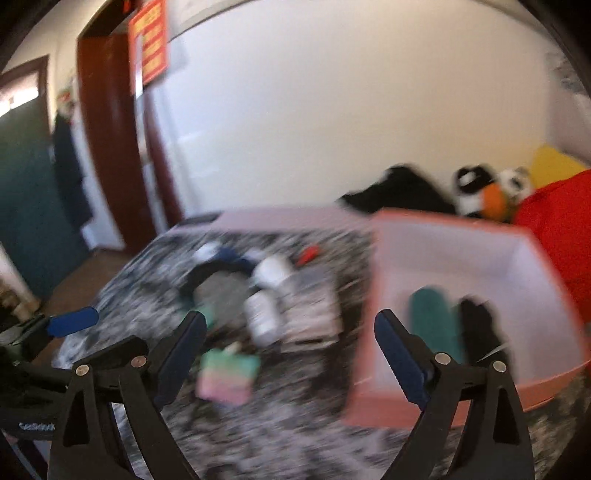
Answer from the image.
How far from the camera would you say pixel <147, 317> is? I need it in inches.

16.2

Distance from camera: which is greater, pixel <369, 72> or pixel <159, 129>?

pixel <159, 129>

Say which is nearer to the lens: pixel <185, 366> or pixel <355, 118>.

pixel <185, 366>

